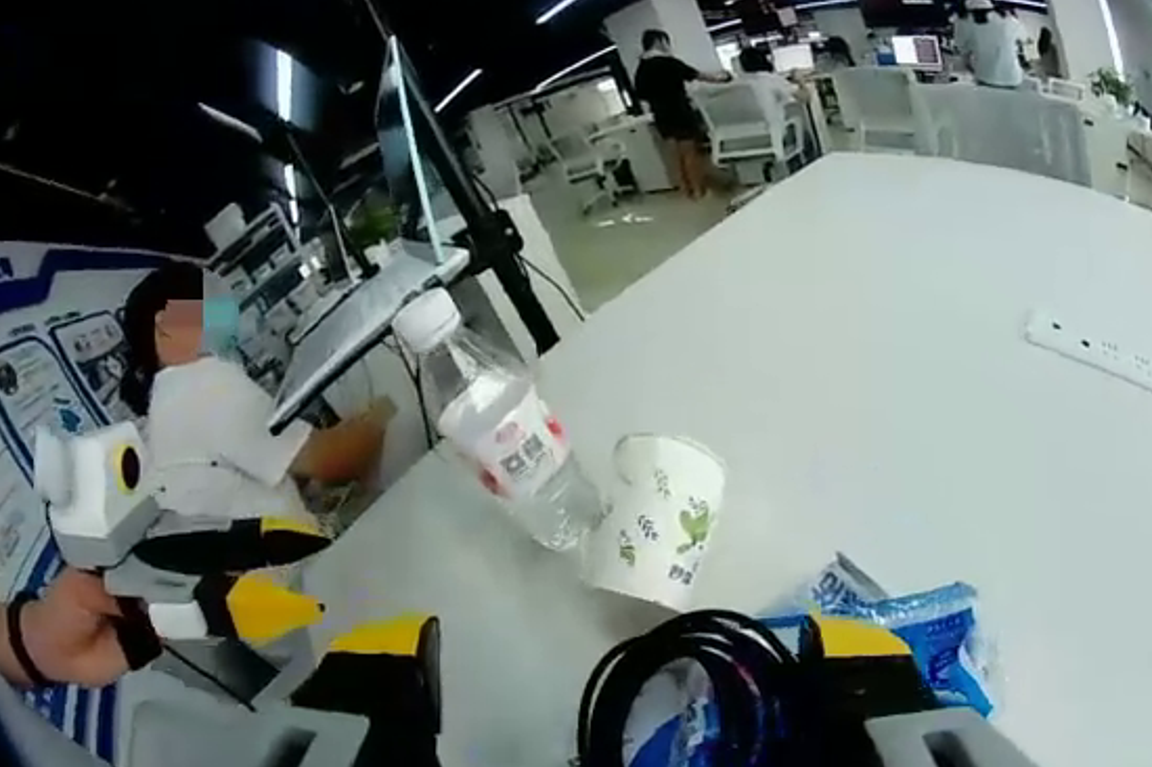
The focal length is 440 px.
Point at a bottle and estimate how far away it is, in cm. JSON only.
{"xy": [491, 415], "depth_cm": 21.0}
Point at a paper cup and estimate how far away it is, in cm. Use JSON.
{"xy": [644, 552], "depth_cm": 19.3}
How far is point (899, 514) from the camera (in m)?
0.204
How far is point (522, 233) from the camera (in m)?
1.799
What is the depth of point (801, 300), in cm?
38.5
